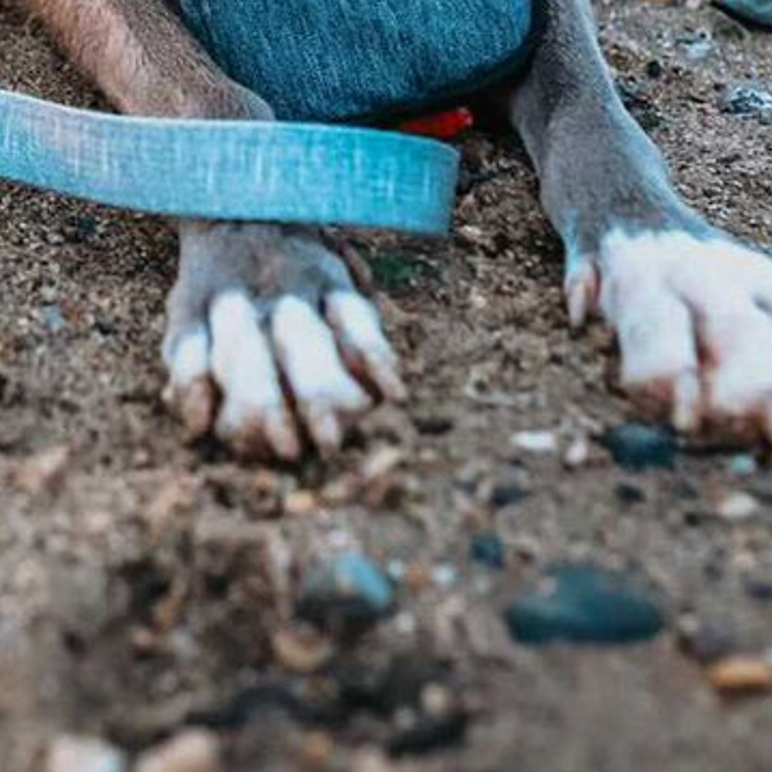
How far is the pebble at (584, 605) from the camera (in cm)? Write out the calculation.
Endpoints: (504, 613), (664, 613)
Actual size ≈ 3.6 cm
Apparent size = 664 - 504 = 160 px
Focal length ≈ 2300 px
Distance = focal length · actual size / apparent size = 2300 · 3.6 / 160 = 51.8 cm
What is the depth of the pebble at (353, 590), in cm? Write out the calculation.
Endpoints: (300, 590), (396, 590)
Actual size ≈ 2.2 cm
Apparent size = 396 - 300 = 96 px
Distance = focal length · actual size / apparent size = 2300 · 2.2 / 96 = 52.7 cm
